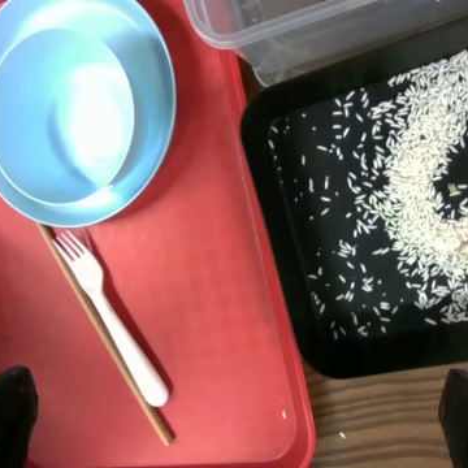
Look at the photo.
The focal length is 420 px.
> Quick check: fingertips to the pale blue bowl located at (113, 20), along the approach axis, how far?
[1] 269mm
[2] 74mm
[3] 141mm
[1] 269mm
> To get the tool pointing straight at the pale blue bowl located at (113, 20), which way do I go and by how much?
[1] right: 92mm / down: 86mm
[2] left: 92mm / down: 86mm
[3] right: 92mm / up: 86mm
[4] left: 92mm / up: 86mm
[4] left: 92mm / up: 86mm
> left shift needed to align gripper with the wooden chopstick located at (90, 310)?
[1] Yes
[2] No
[1] Yes
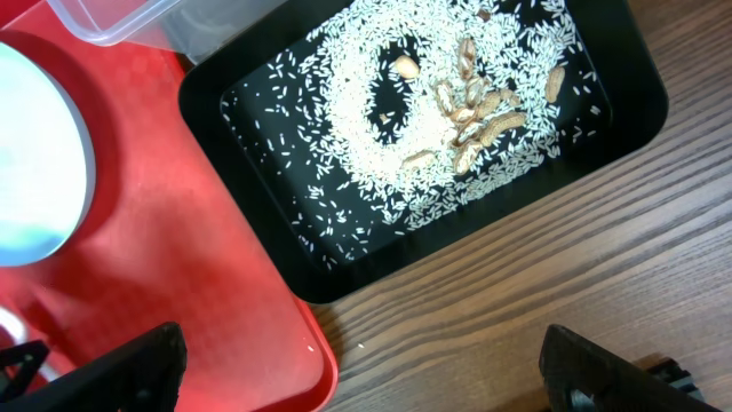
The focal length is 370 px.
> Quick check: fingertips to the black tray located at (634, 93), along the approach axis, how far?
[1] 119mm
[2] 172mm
[2] 172mm
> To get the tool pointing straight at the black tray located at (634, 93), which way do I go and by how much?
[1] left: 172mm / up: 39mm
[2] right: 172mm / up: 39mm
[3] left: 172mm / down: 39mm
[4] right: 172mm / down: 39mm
[2] right: 172mm / up: 39mm
